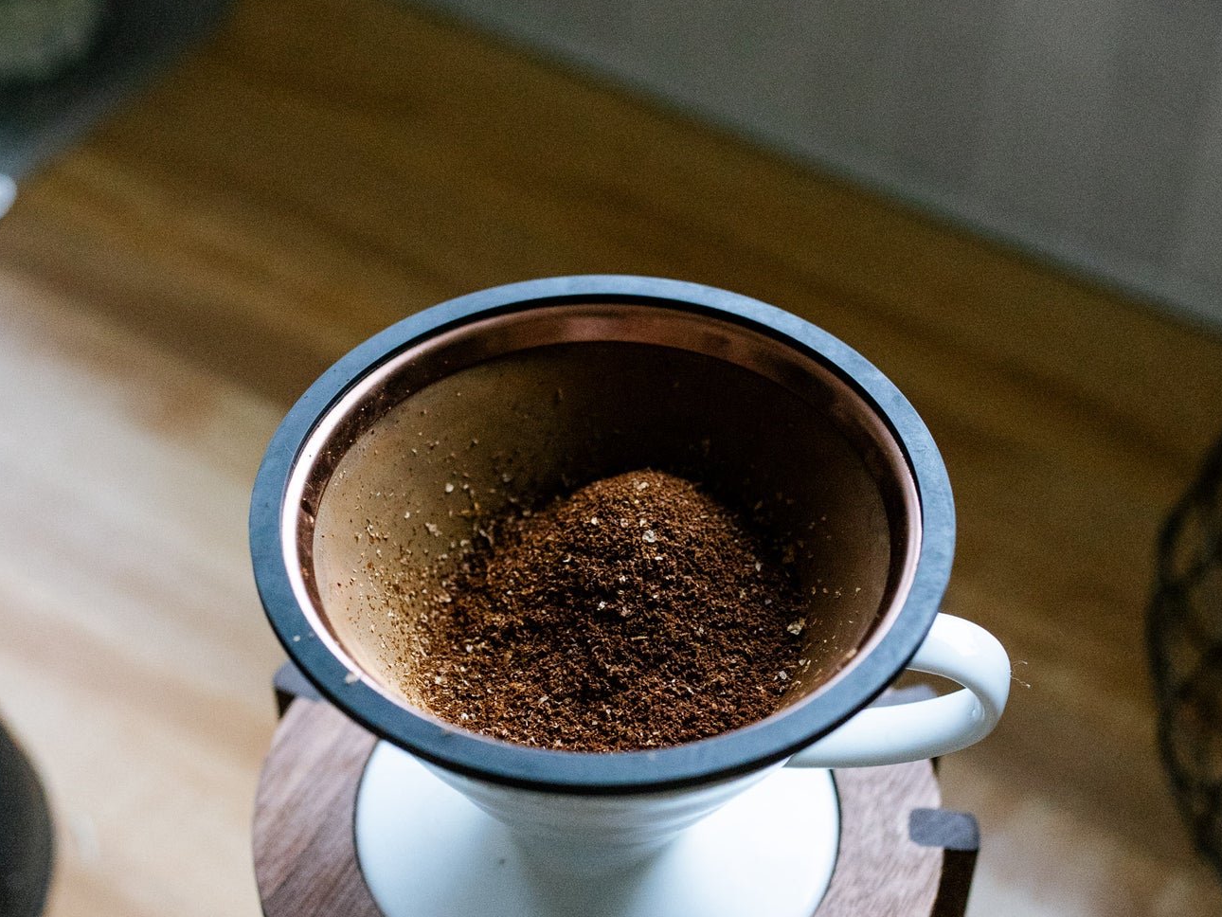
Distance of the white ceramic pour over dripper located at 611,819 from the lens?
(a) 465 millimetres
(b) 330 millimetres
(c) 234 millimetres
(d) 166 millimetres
(a) 465 millimetres
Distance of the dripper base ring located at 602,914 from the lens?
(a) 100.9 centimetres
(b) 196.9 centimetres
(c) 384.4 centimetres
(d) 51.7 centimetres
(d) 51.7 centimetres
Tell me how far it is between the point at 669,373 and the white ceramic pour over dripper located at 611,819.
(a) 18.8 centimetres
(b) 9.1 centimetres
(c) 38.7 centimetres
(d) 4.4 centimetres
(b) 9.1 centimetres
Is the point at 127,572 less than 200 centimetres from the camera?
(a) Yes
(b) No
(a) Yes
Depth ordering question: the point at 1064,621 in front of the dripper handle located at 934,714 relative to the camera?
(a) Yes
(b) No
(b) No
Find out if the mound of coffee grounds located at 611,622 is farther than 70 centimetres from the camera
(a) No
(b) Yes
(a) No
